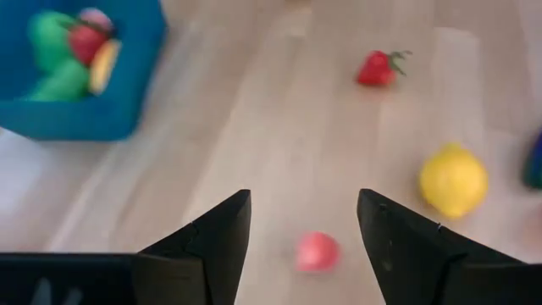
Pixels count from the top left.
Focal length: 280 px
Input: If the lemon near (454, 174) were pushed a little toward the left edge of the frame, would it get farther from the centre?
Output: no
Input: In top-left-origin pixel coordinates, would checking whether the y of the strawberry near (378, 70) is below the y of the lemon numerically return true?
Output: yes
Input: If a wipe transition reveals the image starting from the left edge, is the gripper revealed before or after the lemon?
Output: before
